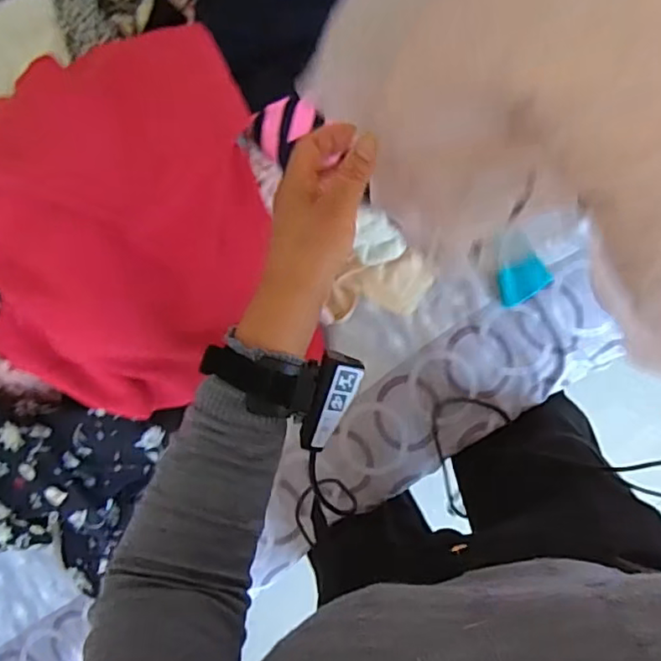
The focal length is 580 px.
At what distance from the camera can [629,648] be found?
0.20 m

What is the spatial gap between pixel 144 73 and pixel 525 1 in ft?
1.34

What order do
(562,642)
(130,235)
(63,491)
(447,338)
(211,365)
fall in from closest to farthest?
(562,642), (211,365), (130,235), (63,491), (447,338)

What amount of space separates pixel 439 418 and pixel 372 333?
145mm

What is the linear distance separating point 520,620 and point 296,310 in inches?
8.90

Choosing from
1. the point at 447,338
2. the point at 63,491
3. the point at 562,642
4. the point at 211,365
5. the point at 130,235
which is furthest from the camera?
the point at 447,338

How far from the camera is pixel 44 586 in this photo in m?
0.85

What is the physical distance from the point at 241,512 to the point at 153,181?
368mm

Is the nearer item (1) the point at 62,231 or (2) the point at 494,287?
(1) the point at 62,231

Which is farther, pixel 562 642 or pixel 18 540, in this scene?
pixel 18 540

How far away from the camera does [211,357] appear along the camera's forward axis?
15.46 inches

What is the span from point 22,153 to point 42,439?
0.32 m

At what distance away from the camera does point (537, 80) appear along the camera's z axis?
0.908 feet

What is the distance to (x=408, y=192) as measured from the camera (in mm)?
478

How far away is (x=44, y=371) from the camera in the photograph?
2.171ft

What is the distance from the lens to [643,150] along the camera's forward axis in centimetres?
25.7

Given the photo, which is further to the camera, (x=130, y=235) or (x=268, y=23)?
(x=268, y=23)

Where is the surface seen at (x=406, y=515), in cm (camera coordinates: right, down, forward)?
(11.8, 28.9, 89.2)

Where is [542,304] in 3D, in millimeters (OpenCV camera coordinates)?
(273, -32, 755)

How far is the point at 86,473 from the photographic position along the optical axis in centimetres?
72.8

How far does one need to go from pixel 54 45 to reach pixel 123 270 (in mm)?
254

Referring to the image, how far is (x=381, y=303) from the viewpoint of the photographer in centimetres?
77.3

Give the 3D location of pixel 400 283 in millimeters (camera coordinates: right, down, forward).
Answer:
(91, -59, 763)
